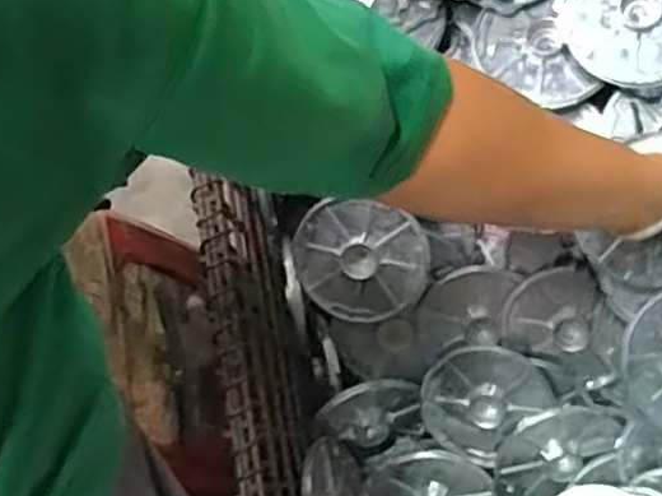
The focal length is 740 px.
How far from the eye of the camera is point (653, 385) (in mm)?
662

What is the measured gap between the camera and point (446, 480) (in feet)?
2.638

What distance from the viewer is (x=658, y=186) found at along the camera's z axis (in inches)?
19.17

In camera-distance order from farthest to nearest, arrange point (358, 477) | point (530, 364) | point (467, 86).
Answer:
point (358, 477), point (530, 364), point (467, 86)

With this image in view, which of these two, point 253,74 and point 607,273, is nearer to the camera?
point 253,74

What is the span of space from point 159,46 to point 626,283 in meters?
0.539

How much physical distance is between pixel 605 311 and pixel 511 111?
37.6 cm

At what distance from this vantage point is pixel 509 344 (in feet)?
2.569

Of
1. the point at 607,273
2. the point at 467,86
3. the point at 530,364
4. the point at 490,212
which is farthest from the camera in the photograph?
the point at 530,364

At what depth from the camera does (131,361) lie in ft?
2.169

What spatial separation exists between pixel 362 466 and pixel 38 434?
0.484 m

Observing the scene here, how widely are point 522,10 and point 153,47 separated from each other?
538mm

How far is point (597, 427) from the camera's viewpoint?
0.755 metres

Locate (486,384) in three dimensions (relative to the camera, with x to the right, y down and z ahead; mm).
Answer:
(168, 146, 783)

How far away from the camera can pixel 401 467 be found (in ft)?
2.674

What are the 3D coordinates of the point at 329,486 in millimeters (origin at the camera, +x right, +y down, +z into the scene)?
(0, 247, 782)

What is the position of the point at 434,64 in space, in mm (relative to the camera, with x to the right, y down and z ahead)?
(54, -94, 376)

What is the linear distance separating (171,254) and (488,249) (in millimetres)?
333

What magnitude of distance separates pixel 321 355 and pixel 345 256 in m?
0.133

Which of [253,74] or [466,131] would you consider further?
[466,131]

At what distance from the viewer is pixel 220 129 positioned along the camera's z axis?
0.968ft

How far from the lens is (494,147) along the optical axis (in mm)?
422
